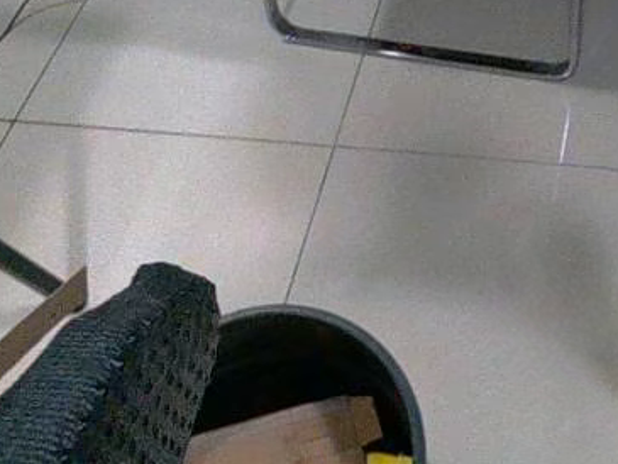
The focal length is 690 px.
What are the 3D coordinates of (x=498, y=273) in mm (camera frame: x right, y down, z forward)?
(232, 51, 814)

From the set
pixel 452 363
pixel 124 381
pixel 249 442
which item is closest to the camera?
pixel 124 381

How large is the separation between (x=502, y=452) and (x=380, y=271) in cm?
26.6

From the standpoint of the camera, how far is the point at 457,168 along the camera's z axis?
2.951ft

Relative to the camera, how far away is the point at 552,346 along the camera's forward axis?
750mm

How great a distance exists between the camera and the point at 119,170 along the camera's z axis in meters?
1.052

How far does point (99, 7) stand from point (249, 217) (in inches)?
22.14

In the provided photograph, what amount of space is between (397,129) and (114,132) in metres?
0.441

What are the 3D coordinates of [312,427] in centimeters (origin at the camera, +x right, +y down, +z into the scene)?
(0.4, 17.9, 62.7)

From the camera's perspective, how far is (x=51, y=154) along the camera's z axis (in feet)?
3.626

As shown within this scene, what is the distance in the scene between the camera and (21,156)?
3.676ft

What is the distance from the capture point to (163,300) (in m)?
0.085

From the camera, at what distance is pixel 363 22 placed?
1.072 metres

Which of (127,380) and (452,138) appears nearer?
(127,380)

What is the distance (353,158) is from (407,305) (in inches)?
9.33

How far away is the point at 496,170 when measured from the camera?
88.4 centimetres

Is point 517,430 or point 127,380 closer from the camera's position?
point 127,380

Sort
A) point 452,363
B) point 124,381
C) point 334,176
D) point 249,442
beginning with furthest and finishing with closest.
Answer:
point 334,176, point 452,363, point 249,442, point 124,381

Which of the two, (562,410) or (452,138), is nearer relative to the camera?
(562,410)

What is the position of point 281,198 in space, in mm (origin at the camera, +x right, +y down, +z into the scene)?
(-35, -45, 950)

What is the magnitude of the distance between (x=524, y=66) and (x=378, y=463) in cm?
59.7

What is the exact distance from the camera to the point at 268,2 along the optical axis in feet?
3.423

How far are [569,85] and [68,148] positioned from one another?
0.755m
